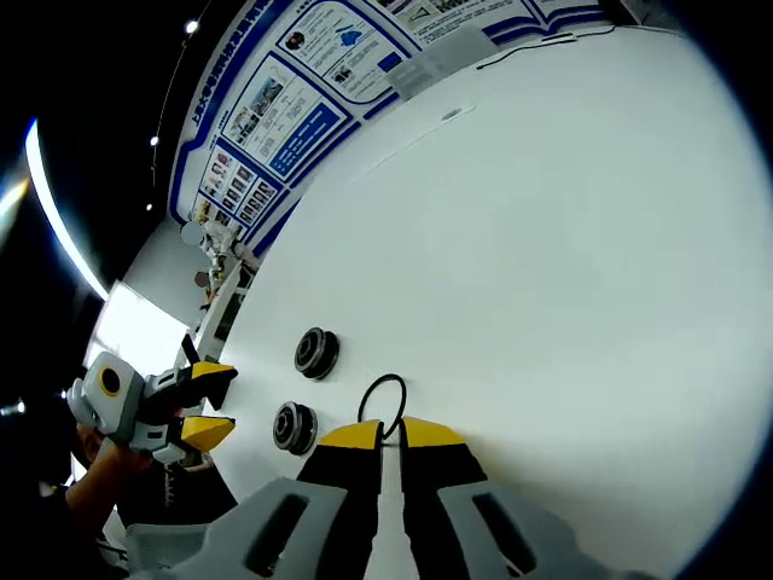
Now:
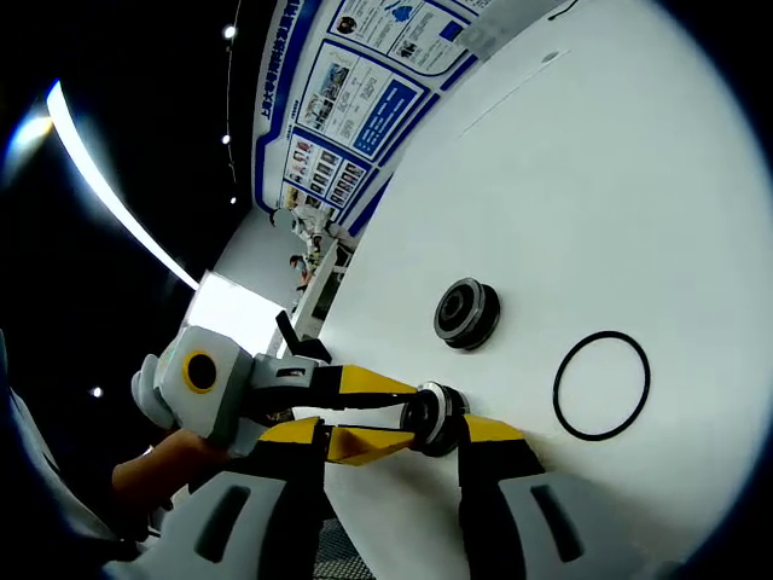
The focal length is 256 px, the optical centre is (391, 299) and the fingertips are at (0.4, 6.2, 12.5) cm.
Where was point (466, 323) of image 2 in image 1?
[311, 360]
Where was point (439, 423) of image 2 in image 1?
[294, 430]
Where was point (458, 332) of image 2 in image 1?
[307, 367]
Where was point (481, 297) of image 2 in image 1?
[322, 342]
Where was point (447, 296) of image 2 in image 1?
[302, 340]
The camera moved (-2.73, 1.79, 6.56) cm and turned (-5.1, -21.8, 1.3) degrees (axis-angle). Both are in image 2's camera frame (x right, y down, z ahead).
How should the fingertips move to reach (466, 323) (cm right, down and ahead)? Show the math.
Same point in image 1: (311, 360)
Lens distortion: too large to triangulate
Estimated depth ≈ 13.6 cm
Right of the camera = (x - centre x) × depth / focal length = (466 - 391) × 13.6 / 256 = 4.0 cm
Down from the camera = (y - centre y) × depth / focal length = (323 - 299) × 13.6 / 256 = 1.3 cm
Offset = (right, down, depth) - fingertips = (4.0, 1.3, 13.6) - (0.4, 6.2, 12.5) = (3.6, -4.9, 1.1) cm
Between the fingers? no
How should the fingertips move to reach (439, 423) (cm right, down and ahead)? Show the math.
Same point in image 1: (294, 430)
Lens distortion: too large to triangulate
Estimated depth ≈ 11.7 cm
Right of the camera ≈ 2.4 cm
Down from the camera ≈ 6.3 cm
Offset = (right, down, depth) - fingertips = (2.4, 6.3, 11.7) - (0.4, 6.2, 12.5) = (2.0, 0.1, -0.8) cm
Between the fingers? maybe
